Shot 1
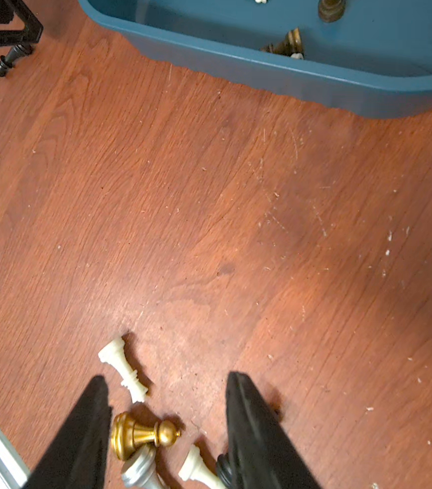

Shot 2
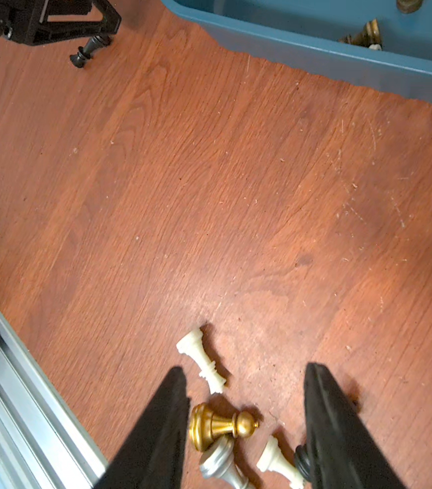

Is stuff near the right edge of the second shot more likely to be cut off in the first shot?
no

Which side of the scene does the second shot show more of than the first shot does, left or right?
left

